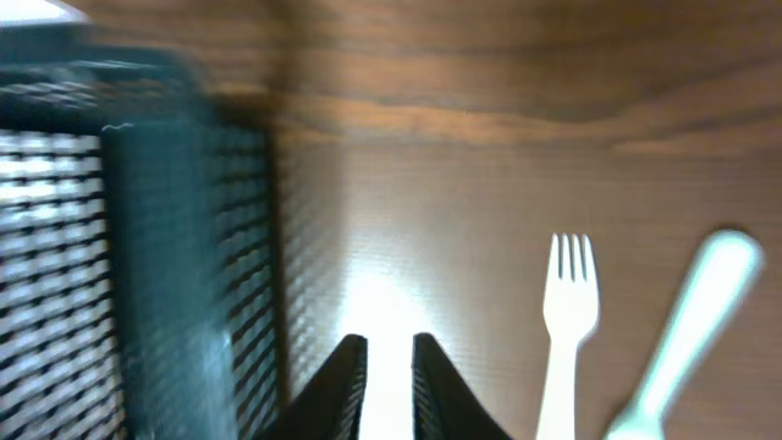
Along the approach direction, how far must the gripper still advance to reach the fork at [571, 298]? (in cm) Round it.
11
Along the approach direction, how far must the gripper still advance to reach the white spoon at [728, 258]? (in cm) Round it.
11
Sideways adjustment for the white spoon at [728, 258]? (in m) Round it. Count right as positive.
0.18
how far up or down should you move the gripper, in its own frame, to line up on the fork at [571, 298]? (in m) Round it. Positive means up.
-0.06
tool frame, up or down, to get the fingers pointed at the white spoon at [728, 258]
down
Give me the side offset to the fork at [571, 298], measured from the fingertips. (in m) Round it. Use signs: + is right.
0.10
